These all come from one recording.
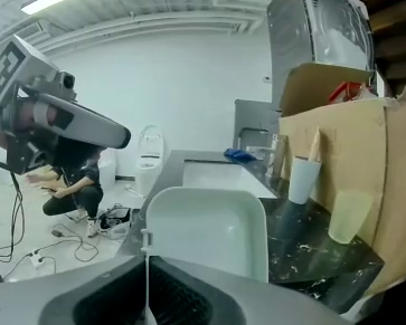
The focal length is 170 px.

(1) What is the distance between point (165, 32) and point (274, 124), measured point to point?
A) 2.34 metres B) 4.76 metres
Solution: A)
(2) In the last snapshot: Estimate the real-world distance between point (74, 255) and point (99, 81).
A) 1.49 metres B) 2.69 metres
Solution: B)
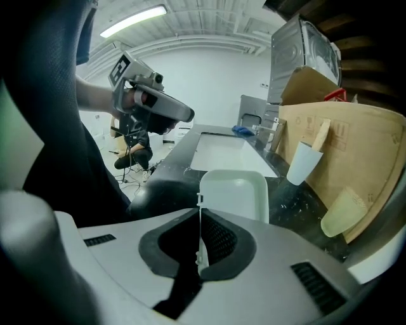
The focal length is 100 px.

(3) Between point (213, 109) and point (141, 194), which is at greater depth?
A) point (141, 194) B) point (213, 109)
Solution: B)
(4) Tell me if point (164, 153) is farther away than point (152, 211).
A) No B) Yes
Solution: B)
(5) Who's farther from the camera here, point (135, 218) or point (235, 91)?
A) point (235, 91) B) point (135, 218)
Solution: A)
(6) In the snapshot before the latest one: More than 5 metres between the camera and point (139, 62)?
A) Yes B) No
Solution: B)
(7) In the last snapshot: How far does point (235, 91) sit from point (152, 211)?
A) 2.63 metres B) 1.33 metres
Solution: A)
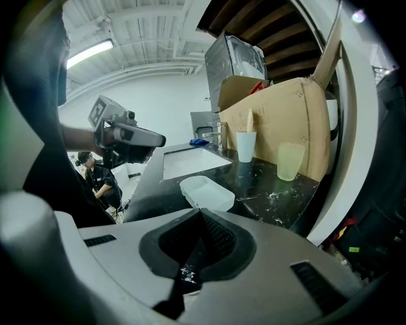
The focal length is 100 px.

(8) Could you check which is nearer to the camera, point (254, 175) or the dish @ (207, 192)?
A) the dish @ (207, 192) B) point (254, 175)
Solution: A)
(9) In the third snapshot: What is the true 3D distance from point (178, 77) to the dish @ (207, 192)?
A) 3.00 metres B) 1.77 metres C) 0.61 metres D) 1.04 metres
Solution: A)
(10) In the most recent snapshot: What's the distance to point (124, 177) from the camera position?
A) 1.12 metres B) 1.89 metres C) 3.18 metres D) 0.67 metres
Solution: B)
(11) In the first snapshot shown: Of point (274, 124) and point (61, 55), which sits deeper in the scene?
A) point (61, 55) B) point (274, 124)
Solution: A)
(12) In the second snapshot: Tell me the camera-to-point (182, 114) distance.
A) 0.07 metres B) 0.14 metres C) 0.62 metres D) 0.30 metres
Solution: B)
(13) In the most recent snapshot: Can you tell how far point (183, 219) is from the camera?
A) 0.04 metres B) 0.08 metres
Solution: B)
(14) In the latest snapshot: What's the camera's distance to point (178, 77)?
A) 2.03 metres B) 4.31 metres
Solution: A)
